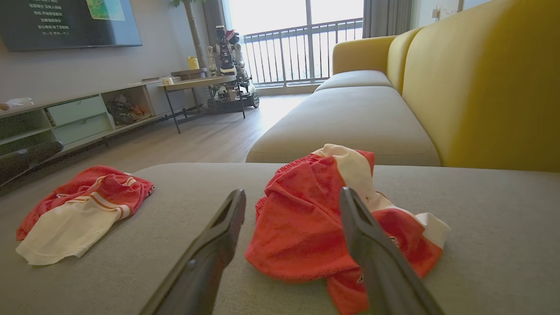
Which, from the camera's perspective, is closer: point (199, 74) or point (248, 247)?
point (248, 247)

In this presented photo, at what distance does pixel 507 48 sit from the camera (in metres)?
0.44

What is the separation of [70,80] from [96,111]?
465mm

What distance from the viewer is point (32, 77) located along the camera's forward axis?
75.49 inches

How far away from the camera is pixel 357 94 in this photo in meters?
1.30

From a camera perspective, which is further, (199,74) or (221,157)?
(199,74)

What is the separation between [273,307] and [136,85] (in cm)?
282.4

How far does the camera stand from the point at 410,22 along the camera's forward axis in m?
3.08

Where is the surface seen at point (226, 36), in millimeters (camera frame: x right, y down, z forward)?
(-679, -1537, 3115)

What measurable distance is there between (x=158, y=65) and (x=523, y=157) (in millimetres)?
3538

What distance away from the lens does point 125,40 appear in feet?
8.69

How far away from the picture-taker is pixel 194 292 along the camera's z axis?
6.3cm

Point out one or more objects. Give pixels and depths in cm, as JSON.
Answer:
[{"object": "wooden floor", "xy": [198, 138], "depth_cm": 222.5}, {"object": "yellow backrest", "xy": [496, 81], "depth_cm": 46.3}, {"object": "small table", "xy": [198, 83], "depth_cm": 232.2}]

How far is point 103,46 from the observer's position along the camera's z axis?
241.6 centimetres

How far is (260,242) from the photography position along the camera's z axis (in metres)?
0.24

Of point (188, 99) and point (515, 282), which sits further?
point (188, 99)

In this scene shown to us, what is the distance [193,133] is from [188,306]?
256.0cm

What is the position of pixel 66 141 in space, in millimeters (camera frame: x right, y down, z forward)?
(-1687, -126, 1870)
